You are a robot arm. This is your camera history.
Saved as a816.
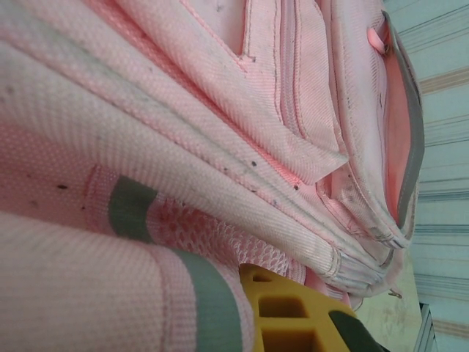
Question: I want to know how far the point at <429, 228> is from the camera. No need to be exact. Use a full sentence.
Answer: From the viewpoint of this photo, the point at <429, 228> is 62 centimetres away.

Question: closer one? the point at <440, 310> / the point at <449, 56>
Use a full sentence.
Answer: Of the point at <440, 310> and the point at <449, 56>, the shallower in depth is the point at <449, 56>.

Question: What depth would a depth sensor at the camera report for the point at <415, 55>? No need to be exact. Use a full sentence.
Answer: The depth of the point at <415, 55> is 58 centimetres.

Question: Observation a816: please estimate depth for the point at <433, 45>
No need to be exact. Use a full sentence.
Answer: Along the camera's viewing axis, the point at <433, 45> is 55 centimetres out.

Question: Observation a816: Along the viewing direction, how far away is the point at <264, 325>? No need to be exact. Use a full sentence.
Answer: The z-distance from the camera to the point at <264, 325> is 6 centimetres.

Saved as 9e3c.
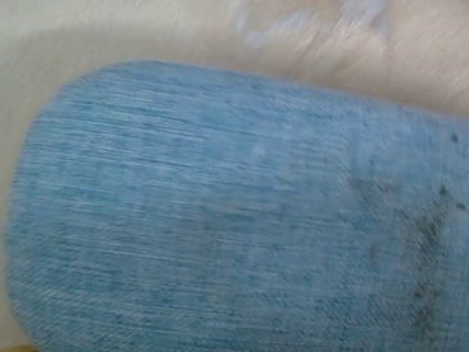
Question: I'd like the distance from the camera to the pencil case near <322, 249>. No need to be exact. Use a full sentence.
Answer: In camera coordinates, the pencil case near <322, 249> has a depth of 9 centimetres.

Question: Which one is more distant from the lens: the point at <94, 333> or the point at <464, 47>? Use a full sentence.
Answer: Ranking the point at <94, 333> and the point at <464, 47> by depth, the farther comes out as the point at <464, 47>.

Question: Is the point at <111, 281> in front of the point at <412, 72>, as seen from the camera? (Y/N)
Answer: Y

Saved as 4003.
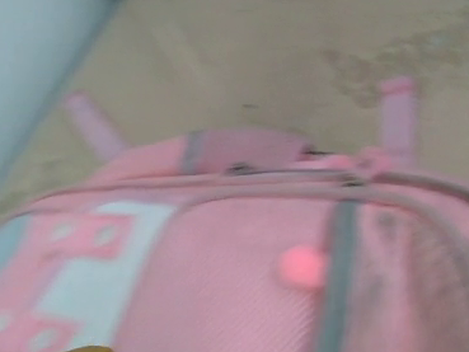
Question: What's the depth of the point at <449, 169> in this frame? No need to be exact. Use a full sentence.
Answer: The distance between the lens and the point at <449, 169> is 33 centimetres.

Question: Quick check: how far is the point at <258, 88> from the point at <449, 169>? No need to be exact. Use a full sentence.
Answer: As the crow flies, the point at <258, 88> to the point at <449, 169> is 20 centimetres.

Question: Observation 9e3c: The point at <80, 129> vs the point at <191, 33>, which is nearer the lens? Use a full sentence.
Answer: In the depth comparison of the point at <80, 129> and the point at <191, 33>, the closer one is the point at <80, 129>.

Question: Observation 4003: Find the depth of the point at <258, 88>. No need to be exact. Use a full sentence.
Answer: From where the picture was taken, the point at <258, 88> is about 46 centimetres away.

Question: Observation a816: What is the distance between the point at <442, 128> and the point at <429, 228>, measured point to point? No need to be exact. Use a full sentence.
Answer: The direct distance between the point at <442, 128> and the point at <429, 228> works out to 21 centimetres.

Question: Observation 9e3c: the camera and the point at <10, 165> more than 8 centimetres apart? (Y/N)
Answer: Y

